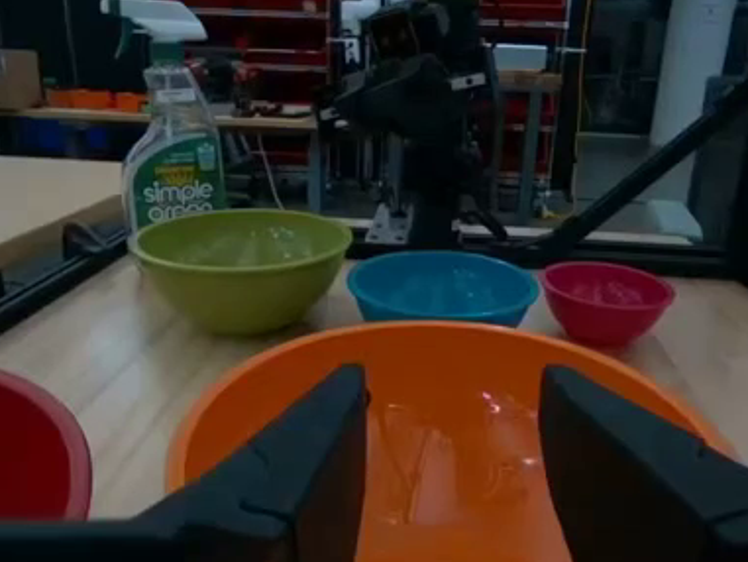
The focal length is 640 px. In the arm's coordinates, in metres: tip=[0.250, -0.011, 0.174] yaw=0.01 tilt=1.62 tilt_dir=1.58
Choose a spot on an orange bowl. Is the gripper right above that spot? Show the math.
Orange bowl: at (444, 458)
Going straight down, the gripper lands: below the image
Gap right in the image ≈ 0.015 m
Gap up in the image ≈ 0.205 m
Image right, in the arm's axes = (cos(yaw), sin(yaw)) = (cos(0.01), sin(0.01)) = (1.000, 0.010)
Image up, in the arm's axes = (-sin(yaw), cos(yaw)) = (-0.010, 1.000)
Move = gap right · image right + gap up · image up = 0.015 · (1.000, 0.010) + 0.205 · (-0.010, 1.000) = (0.013, 0.205) m
Target = tip + move = (0.250, -0.011) + (0.013, 0.205) = (0.263, 0.194) m
Distance to move = √(0.013² + 0.205²) = 0.205 m
Lined up (within 0.02 m)? 0.205 ≥ 0.02, so no
